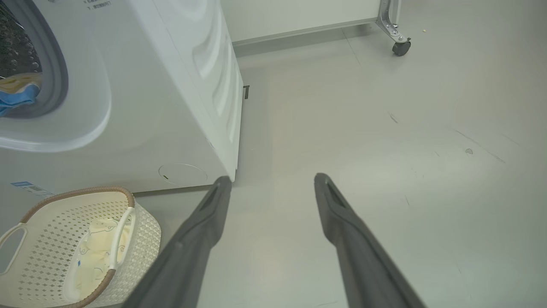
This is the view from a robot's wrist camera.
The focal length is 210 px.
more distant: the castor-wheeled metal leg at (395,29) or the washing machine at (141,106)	The castor-wheeled metal leg.
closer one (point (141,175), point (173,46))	Point (173,46).
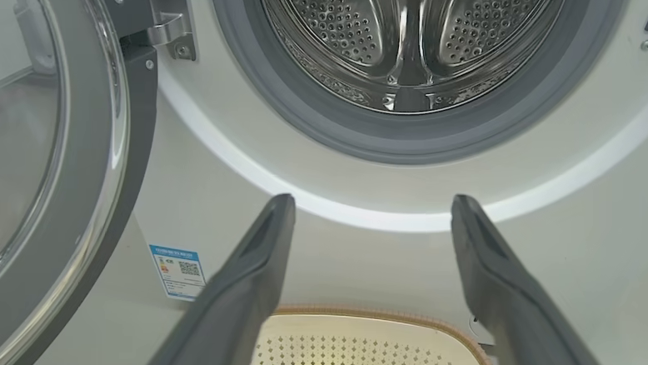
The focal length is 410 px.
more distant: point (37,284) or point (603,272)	Point (603,272).
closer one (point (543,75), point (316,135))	Point (543,75).
